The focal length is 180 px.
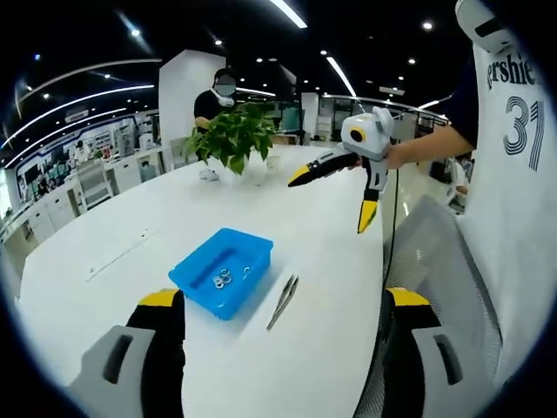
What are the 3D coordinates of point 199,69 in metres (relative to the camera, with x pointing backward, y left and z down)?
(-2.785, 1.745, -3.012)

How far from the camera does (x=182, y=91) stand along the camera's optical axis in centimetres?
282.5

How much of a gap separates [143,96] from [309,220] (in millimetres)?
4995

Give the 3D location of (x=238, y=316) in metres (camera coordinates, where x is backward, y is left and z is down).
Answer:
(-0.249, 0.068, 0.168)

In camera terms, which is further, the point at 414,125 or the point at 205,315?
the point at 414,125

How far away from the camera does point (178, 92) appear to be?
110.26 inches

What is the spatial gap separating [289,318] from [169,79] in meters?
4.347

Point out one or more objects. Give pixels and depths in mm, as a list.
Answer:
- container (222,273): 326 mm

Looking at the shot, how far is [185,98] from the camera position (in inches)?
116.18

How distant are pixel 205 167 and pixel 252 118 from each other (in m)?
0.540

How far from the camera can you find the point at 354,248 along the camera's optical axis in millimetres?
397

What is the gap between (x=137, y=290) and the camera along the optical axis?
0.258 meters

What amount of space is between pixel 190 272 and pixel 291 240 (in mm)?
238

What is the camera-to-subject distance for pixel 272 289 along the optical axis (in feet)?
0.992

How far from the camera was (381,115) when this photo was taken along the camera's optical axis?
0.232m

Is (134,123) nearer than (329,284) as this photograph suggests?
No

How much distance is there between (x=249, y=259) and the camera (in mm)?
367

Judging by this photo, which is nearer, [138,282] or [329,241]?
[138,282]
